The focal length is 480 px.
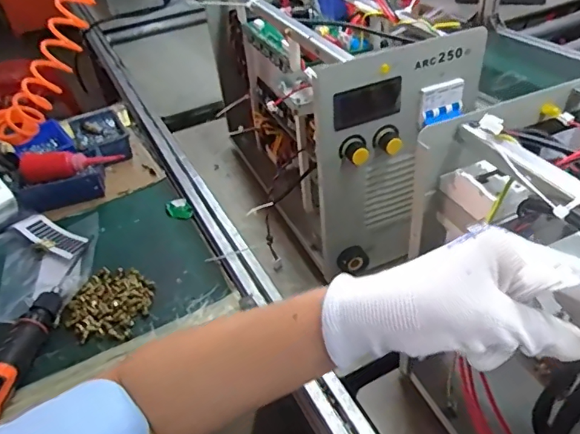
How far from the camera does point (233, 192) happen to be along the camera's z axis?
885 millimetres

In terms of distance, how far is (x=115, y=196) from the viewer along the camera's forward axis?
2.849ft

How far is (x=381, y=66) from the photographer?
48.1 cm

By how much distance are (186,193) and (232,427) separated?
1.287ft

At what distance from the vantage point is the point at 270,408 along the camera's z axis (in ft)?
2.869

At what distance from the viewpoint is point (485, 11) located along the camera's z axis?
4.458 ft

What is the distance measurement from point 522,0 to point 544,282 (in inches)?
61.41

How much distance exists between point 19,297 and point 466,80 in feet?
2.123

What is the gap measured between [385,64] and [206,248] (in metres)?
0.400

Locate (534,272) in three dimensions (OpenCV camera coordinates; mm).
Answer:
(126, 28, 247)

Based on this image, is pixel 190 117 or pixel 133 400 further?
pixel 190 117

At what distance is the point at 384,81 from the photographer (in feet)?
1.621

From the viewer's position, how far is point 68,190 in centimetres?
84.8

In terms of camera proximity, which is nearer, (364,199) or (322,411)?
(322,411)

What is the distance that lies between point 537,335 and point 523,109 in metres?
0.219

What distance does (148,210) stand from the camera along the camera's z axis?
828mm

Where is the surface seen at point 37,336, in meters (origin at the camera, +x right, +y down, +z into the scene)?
(-0.317, 0.150, 0.604)

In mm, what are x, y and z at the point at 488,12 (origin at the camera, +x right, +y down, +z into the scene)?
(561, -579, 1361)

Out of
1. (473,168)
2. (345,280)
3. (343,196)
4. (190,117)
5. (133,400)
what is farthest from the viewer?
(190,117)

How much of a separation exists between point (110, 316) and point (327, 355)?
433 mm

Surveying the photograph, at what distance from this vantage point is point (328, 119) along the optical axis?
1.633 ft

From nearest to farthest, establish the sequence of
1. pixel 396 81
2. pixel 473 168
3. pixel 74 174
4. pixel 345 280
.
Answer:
pixel 345 280, pixel 473 168, pixel 396 81, pixel 74 174

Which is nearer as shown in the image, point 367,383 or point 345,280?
point 345,280
